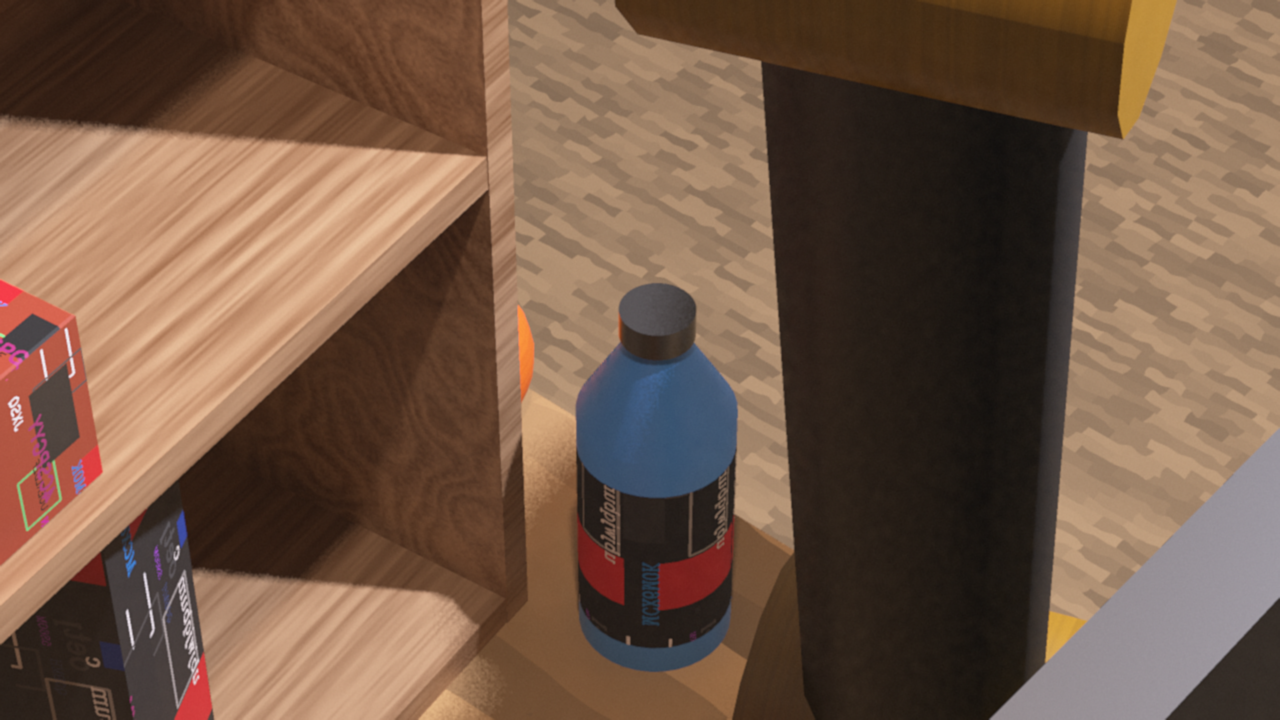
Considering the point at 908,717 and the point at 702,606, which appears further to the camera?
the point at 702,606

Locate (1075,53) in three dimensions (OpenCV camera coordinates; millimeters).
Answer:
(84, -59, 570)

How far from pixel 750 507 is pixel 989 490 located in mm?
1426

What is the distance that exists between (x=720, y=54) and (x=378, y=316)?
1440 mm

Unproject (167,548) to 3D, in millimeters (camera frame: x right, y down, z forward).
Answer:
(-168, 67, 1049)

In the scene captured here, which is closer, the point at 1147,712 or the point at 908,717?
the point at 1147,712

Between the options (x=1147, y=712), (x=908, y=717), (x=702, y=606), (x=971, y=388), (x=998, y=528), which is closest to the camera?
(x=1147, y=712)

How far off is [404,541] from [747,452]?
0.983m

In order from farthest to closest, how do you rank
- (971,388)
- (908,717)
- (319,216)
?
(319,216) → (908,717) → (971,388)

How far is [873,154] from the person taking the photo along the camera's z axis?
63.7 centimetres

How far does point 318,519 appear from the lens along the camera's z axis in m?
1.270

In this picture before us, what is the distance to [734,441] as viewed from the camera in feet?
3.829

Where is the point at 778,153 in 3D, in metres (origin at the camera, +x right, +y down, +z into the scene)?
(0.032, -0.047, 0.670)

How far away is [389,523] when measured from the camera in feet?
4.110

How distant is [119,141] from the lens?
1078 mm

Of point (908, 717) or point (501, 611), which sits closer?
point (908, 717)

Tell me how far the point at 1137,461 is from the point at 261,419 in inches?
43.11

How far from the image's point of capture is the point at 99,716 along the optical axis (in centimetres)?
104.4

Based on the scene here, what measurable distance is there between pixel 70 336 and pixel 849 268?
322 mm

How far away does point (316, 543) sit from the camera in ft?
4.131

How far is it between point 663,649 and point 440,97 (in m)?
0.275

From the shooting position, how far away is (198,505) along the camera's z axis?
1.275 metres

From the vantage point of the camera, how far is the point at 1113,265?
7.794 ft
